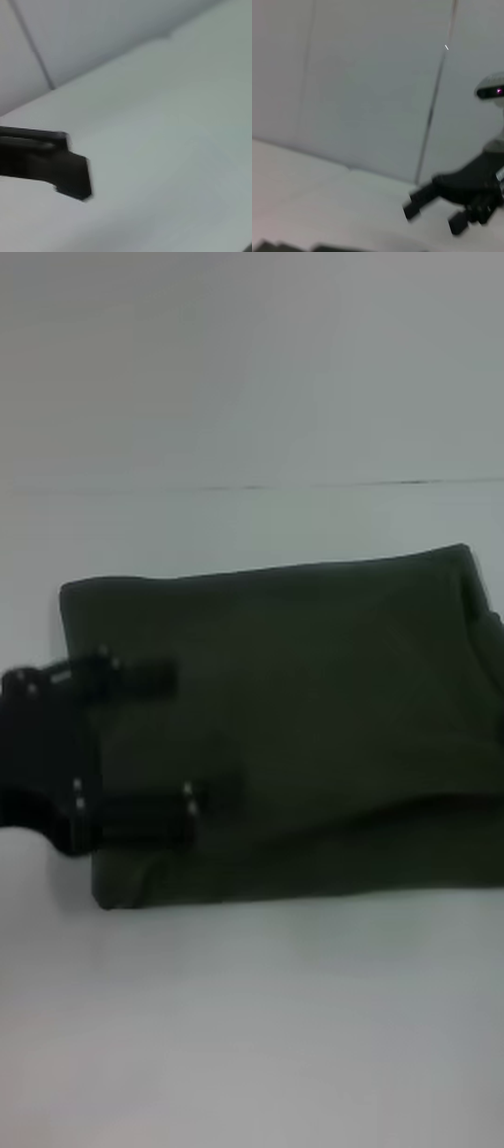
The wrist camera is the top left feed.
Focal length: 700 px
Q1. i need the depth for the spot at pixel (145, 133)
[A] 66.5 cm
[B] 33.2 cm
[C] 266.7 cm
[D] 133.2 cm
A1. A

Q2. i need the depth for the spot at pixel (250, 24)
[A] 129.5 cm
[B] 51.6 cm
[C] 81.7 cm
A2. C

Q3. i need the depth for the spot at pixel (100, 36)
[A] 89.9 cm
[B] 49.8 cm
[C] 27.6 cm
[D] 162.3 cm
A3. A

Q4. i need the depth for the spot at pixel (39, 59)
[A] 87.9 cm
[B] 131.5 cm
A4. A

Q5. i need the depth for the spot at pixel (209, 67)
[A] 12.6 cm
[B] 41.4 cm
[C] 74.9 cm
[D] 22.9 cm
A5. C

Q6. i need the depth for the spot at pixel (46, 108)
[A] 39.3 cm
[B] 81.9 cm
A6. B

